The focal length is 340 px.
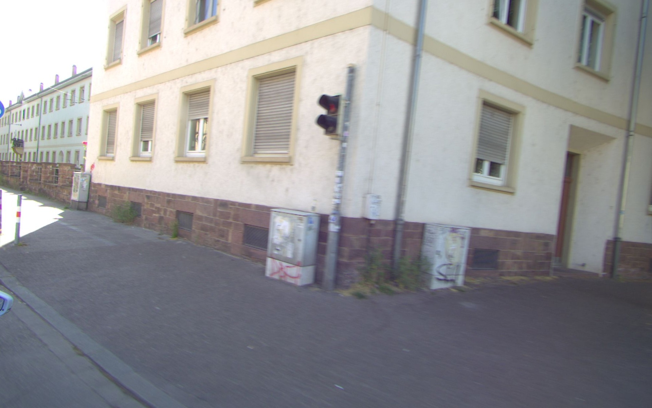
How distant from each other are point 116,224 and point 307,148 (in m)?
7.34

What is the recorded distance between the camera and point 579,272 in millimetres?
8789

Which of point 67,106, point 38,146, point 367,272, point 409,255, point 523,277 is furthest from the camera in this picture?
point 38,146

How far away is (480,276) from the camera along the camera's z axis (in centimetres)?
674

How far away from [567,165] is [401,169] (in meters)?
6.57

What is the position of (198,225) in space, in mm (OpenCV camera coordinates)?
(-2924, 264, 7603)

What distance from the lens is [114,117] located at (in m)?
11.5

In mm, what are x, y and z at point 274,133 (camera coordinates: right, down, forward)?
(-1020, -1472, 6408)

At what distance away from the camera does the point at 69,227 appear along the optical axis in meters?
8.70

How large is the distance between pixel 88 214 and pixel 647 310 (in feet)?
50.4

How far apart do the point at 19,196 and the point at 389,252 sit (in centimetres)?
1905

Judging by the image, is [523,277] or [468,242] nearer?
[468,242]

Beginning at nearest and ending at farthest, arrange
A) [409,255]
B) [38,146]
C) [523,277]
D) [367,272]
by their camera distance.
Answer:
[367,272] < [409,255] < [523,277] < [38,146]

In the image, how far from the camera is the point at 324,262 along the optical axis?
530cm

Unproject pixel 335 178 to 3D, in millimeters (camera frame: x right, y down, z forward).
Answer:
(122, -523, 5294)

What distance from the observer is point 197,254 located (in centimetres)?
688

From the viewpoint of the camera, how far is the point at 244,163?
263 inches

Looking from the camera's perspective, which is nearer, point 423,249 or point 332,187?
point 332,187

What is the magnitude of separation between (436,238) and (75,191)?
12742 mm

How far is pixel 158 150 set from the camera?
29.5 feet

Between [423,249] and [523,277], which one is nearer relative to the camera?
[423,249]

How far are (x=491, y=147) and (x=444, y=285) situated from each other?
307 centimetres

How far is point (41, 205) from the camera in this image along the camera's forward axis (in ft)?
44.5
